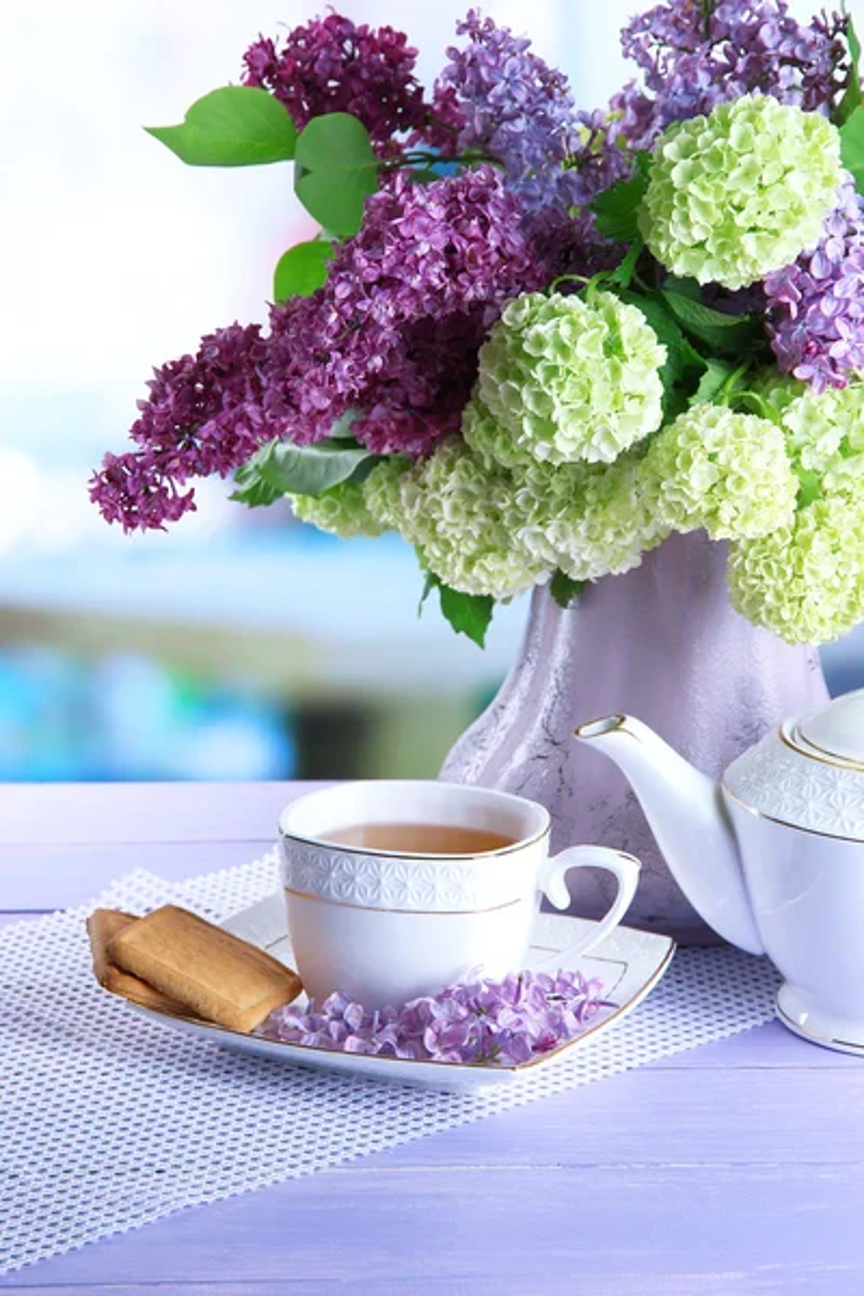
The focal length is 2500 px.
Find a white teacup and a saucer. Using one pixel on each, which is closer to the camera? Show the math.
White teacup: pixel (422, 895), depth ≈ 74.3 cm
Saucer: pixel (547, 953), depth ≈ 82.0 cm
Comparison: 74.3 < 82.0
Answer: white teacup
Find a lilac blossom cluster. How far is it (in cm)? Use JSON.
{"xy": [338, 348], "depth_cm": 74.6}
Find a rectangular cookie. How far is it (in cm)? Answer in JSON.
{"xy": [204, 968], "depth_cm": 76.9}
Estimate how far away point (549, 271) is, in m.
0.786
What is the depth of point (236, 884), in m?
0.932
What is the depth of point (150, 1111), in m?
0.736
